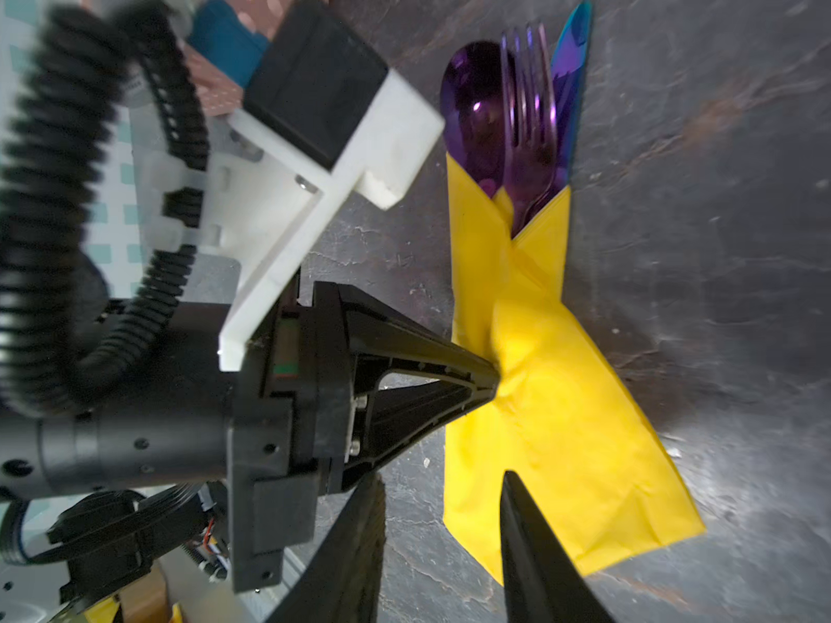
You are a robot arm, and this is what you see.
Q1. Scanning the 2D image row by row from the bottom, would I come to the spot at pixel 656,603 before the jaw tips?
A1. yes

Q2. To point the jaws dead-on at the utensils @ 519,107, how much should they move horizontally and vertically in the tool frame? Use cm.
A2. 3 centimetres to the right; 9 centimetres up

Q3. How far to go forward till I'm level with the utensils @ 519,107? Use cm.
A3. 10 centimetres

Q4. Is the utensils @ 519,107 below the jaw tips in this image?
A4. no

